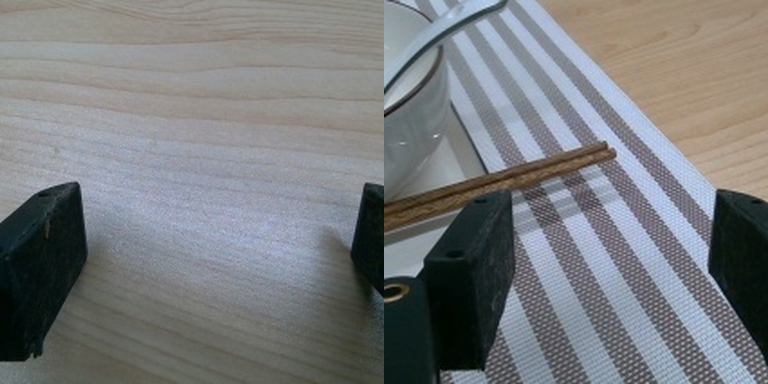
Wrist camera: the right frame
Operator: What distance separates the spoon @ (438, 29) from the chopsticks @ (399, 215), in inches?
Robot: Between the spoon @ (438, 29) and the chopsticks @ (399, 215), the distance is 3.1 in.
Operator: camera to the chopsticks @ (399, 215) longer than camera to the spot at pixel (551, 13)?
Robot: No.
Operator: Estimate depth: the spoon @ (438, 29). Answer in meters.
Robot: The spoon @ (438, 29) has a depth from the camera of 0.158 m.
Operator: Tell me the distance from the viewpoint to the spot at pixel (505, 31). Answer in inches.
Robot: In camera coordinates, the spot at pixel (505, 31) has a depth of 12.1 in.
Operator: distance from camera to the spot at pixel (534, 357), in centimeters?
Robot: The spot at pixel (534, 357) has a depth from the camera of 15.1 cm.
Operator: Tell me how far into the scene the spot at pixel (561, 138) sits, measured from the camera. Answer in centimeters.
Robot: The distance from the camera to the spot at pixel (561, 138) is 23.2 cm.
